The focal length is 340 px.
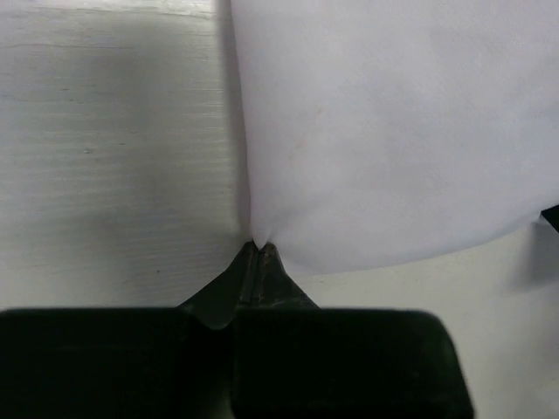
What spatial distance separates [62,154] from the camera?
111 mm

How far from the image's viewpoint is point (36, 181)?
112mm

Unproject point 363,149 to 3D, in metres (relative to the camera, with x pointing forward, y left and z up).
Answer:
(0.142, -0.038, 0.026)

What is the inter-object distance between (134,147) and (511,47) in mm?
154

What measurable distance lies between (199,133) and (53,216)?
0.059 meters

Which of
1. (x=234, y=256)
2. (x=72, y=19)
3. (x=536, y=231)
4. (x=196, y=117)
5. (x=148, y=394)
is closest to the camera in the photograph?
(x=148, y=394)

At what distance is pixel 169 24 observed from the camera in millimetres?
105

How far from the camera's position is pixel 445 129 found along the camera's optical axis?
14.8cm

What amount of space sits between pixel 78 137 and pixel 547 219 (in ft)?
0.801

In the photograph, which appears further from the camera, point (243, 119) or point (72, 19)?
point (243, 119)

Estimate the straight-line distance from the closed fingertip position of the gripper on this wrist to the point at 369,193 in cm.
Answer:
5.5

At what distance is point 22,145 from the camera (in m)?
0.106

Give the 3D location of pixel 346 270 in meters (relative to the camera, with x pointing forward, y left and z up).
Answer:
(0.174, -0.037, -0.029)

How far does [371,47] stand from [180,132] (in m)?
0.075

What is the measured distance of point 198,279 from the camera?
0.150 metres

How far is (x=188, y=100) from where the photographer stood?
0.382ft

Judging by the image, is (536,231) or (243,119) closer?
(243,119)

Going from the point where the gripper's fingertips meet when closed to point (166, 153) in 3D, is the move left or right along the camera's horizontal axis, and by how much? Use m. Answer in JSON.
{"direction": "left", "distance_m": 0.033}

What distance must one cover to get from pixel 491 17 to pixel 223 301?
0.472ft

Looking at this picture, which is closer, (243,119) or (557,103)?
(243,119)

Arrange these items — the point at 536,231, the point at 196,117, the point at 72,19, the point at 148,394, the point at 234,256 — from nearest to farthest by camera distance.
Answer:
the point at 148,394, the point at 72,19, the point at 196,117, the point at 234,256, the point at 536,231

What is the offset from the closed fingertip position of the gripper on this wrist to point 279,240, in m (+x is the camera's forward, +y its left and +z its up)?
(0.002, -0.008, 0.005)

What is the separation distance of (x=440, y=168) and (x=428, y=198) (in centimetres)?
1.5

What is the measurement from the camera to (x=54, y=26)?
9.6 cm

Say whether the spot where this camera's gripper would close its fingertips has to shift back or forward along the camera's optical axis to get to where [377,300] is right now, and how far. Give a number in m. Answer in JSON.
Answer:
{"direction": "forward", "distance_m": 0.047}

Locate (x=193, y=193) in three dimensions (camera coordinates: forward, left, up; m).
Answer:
(0.132, 0.030, 0.007)

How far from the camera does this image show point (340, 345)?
32 mm
